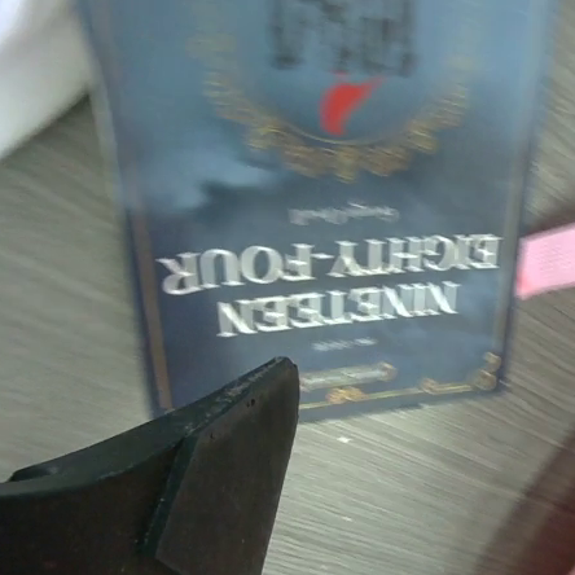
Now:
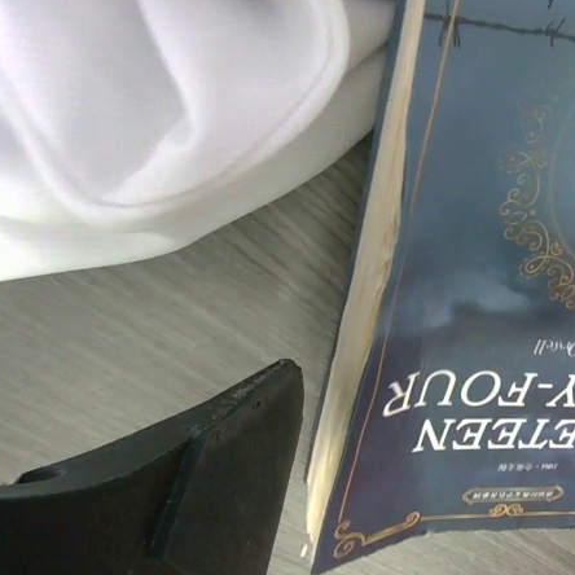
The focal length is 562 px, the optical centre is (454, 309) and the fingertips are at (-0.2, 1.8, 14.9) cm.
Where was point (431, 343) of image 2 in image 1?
[193, 224]
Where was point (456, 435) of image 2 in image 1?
[256, 316]
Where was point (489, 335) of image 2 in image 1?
[246, 211]
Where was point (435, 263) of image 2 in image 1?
[161, 145]
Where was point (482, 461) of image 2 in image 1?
[296, 342]
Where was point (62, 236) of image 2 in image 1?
out of view
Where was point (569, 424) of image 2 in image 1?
[364, 293]
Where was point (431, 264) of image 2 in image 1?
[158, 147]
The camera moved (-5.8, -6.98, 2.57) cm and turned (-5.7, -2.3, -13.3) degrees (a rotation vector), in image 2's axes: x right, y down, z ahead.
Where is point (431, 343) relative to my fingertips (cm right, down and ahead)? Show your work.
Match in image 1: (193, 224)
Lens distortion: small
Without the rotation = (193, 224) rotated by (5.7, 2.3, 13.3) degrees = (247, 112)
Disparity in y = 112 − 343 = -231 px
Pixels from centre = 112 − 309 = -197 px
Depth = (focal length × move down − pixels from centre × move ahead) / disparity = (562 × (-6.98) − (-197) × 2.57) / (-231) = (-3922.76 − (-506.29)) / (-231) = -3416.47 / (-231) = 14.8 cm
Right of the camera = (x − centre x) × depth / focal length = (431 − 454) × 14.8 / 562 = -0.6 cm
Down from the camera = (y − centre y) × depth / focal length = (343 − 309) × 14.8 / 562 = 0.9 cm
Offset = (right, down, depth) − fingertips = (-0.6, 0.9, 14.8) − (-0.2, 1.8, 14.9) = (-0.4, -0.9, -0.1) cm
Between the fingers? maybe
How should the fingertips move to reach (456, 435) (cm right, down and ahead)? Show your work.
Match in image 1: (256, 316)
Lens distortion: small
Without the rotation = (256, 316) rotated by (5.7, 2.3, 13.3) degrees = (290, 218)
Disparity in y = 218 − 435 = -217 px
Pixels from centre = 218 − 309 = -91 px
Depth = (focal length × move down − pixels from centre × move ahead) / disparity = (562 × (-6.98) − (-91) × 2.57) / (-217) = (-3922.76 − (-233.87)) / (-217) = -3688.89 / (-217) = 17.0 cm
Right of the camera = (x − centre x) × depth / focal length = (456 − 454) × 17.0 / 562 = 0.1 cm
Down from the camera = (y − centre y) × depth / focal length = (435 − 309) × 17.0 / 562 = 3.8 cm
Offset = (right, down, depth) − fingertips = (0.1, 3.8, 17.0) − (-0.2, 1.8, 14.9) = (0.3, 2.0, 2.1) cm
Between the fingers? no
